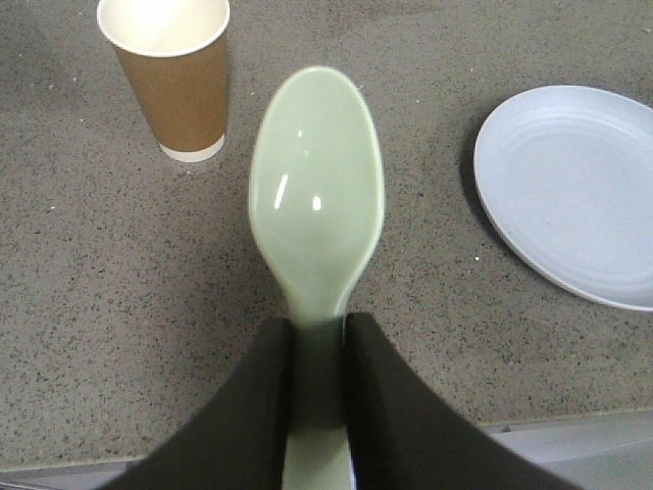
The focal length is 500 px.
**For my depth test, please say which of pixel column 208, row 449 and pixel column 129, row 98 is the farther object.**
pixel column 129, row 98

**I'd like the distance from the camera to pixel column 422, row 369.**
around 358 millimeters

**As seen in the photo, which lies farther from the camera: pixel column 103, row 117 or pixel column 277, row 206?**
pixel column 103, row 117

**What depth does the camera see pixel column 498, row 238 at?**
around 417 millimeters

